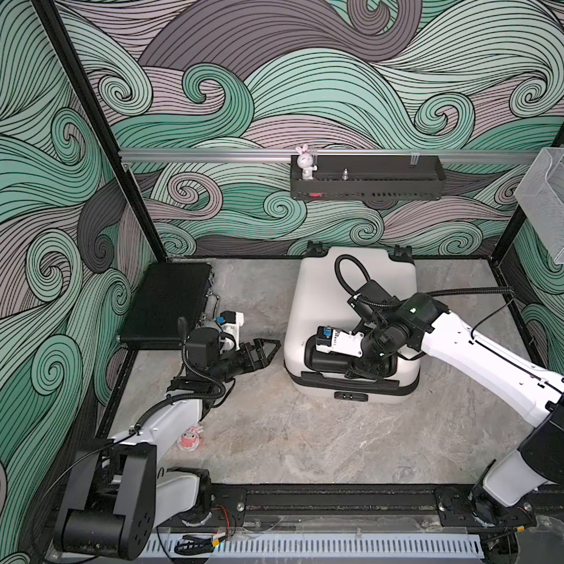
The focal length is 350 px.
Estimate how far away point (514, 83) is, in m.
0.849
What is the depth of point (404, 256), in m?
0.955
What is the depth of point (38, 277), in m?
0.721
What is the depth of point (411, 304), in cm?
56.0
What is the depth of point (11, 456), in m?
0.656
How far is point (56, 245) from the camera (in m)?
0.776
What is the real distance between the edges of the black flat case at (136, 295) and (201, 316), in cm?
22.7
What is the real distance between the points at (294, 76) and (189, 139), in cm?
32.9
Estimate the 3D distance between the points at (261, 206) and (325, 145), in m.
0.290
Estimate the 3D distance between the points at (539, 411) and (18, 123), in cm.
99.1
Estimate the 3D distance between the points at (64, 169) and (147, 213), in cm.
33.4
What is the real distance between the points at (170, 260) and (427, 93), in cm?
96.0
